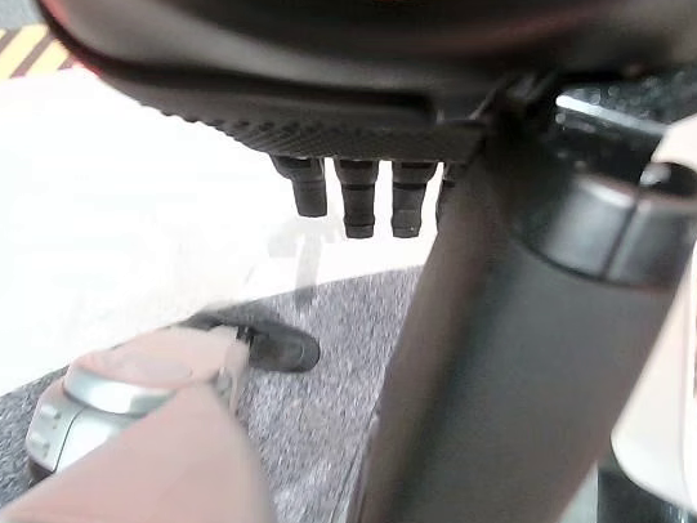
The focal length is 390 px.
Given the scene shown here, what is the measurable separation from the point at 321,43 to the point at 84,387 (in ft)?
0.847

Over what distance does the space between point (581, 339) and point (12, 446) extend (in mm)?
720

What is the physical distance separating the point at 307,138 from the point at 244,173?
23.26 inches

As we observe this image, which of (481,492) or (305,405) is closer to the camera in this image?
(481,492)

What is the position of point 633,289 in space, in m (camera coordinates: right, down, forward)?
(0.038, 0.004, 0.049)

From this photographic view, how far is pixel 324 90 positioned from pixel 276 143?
2.3 cm

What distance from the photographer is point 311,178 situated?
0.125 meters

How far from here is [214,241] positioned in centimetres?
60.5

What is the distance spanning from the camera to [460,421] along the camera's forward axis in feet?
0.206

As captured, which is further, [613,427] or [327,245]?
[327,245]

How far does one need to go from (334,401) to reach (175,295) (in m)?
0.285

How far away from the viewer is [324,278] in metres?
0.626

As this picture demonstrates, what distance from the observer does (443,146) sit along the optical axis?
0.219 ft

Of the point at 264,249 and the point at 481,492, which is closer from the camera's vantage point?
the point at 481,492

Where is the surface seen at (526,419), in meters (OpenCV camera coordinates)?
(0.027, 0.024, 0.058)

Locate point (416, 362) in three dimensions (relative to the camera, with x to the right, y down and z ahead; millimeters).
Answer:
(13, 19, 71)

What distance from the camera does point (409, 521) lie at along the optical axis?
7.7cm

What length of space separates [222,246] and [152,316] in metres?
0.136

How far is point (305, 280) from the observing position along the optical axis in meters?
0.621

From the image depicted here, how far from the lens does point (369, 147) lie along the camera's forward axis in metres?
0.071

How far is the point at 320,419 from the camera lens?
60.4cm
